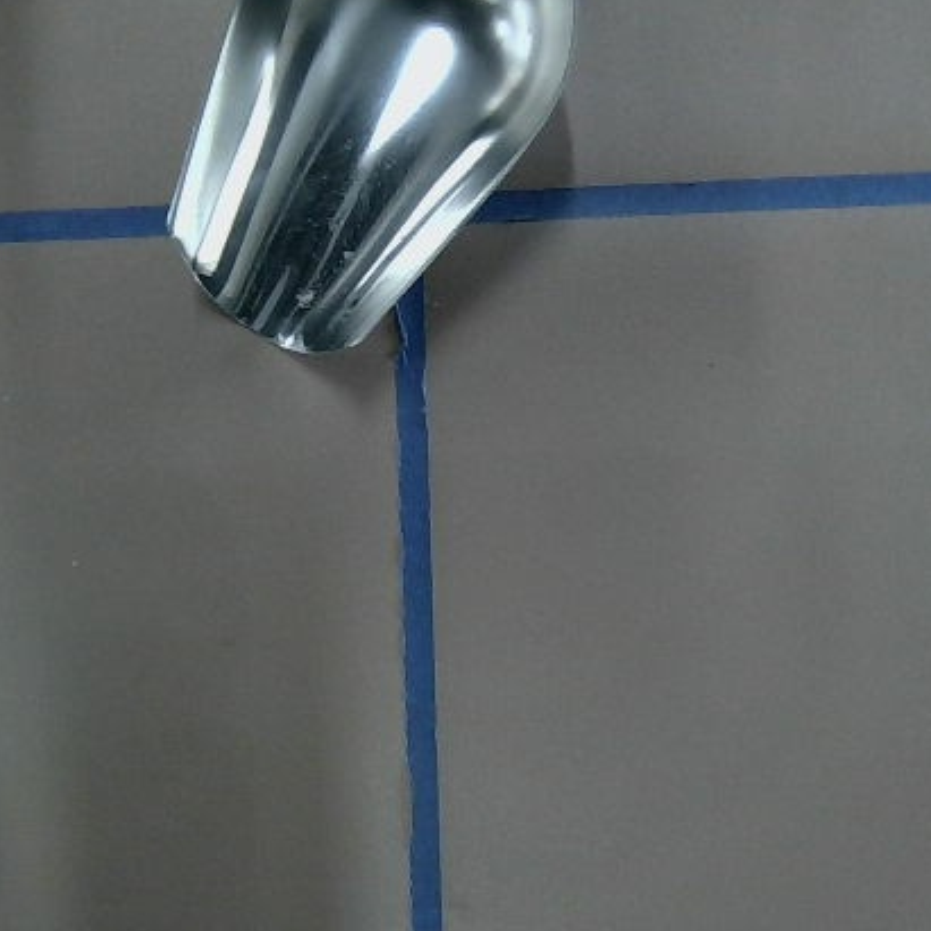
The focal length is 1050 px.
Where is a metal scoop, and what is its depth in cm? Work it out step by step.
Location: (388, 75)
Edge pixels: (216, 73), (509, 169)
Apparent size = sqrt((509 - 216)^2 + (169 - 73)^2) = 308 px
Physical size: about 9.3 cm
Distance from the camera = focal length * physical size / apparent size = 1050 * 9.3 / 308 = 31.7 cm
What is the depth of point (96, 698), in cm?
34.6
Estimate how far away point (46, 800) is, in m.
0.35
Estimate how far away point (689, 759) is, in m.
0.34
